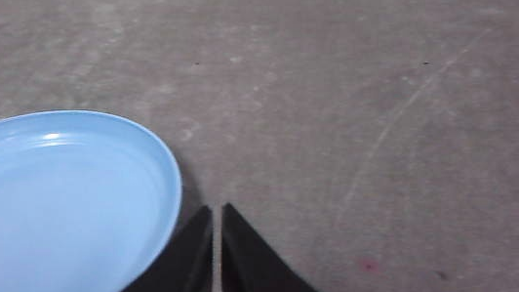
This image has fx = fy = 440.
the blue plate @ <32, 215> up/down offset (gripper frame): Down 9.3 cm.
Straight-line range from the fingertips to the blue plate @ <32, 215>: 20.6 cm.
